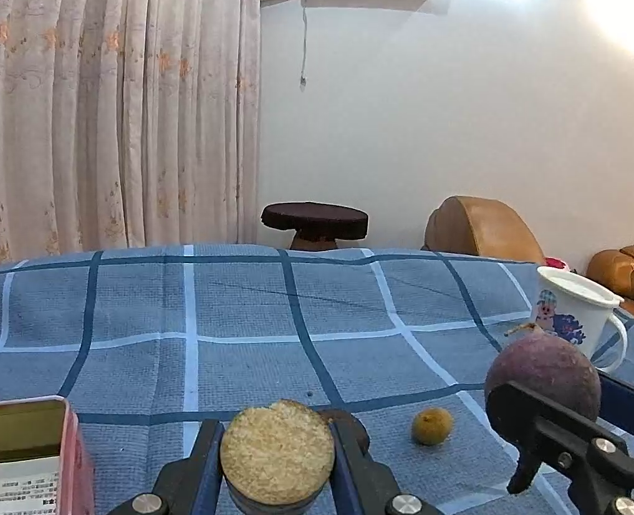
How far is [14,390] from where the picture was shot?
0.722ft

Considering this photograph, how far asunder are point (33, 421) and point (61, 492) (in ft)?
0.25

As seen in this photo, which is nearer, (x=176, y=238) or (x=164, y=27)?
(x=164, y=27)

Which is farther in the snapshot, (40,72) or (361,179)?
(361,179)

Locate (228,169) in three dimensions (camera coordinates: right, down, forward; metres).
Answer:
(-0.515, -0.539, 2.231)

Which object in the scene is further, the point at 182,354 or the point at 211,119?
the point at 211,119

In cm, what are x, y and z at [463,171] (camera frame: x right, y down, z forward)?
(96.7, -59.4, 237.6)

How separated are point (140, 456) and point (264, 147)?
101.34 inches

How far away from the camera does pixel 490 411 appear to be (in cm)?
11.9

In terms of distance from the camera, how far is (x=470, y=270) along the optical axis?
46.8 cm

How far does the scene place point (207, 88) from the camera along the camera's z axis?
1.92 m

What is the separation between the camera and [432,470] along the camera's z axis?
0.665ft

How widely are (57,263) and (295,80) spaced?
2436 mm

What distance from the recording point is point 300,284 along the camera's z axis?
15.80 inches

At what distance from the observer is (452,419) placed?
250 millimetres

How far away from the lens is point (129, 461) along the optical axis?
7.12 inches

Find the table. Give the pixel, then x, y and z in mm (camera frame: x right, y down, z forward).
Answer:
[255,314], at (-59, 55, 363)

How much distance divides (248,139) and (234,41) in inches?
26.34
